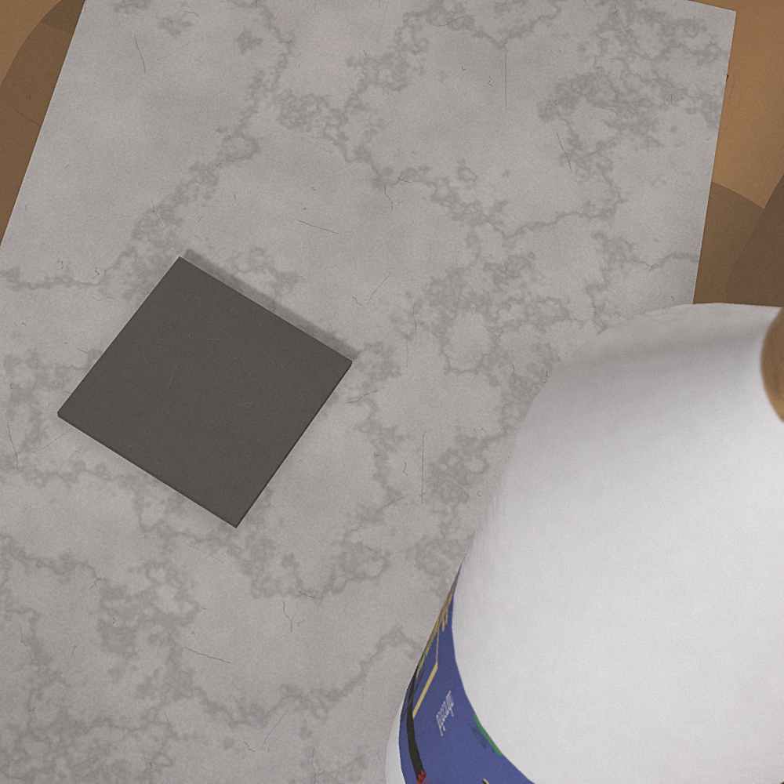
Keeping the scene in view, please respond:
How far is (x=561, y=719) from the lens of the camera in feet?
1.105

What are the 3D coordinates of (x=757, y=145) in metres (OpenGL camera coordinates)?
(0.134, 0.090, -0.640)

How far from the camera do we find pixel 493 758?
389 millimetres

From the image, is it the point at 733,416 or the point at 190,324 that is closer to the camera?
the point at 733,416

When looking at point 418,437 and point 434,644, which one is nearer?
point 434,644

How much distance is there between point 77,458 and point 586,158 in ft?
0.695

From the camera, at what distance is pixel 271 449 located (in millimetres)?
568

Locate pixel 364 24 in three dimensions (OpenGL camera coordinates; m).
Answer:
(-0.010, 0.135, -0.644)

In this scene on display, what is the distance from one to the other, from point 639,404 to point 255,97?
1.173 ft

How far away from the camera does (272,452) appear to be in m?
0.567

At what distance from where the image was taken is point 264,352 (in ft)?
1.908

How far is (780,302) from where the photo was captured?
0.614 metres

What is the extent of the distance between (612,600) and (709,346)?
47 mm

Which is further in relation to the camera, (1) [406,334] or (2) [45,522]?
(1) [406,334]

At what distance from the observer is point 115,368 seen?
0.574m

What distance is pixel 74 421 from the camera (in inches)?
22.24

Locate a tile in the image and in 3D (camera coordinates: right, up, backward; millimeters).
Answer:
[205,391], at (-61, 0, -574)
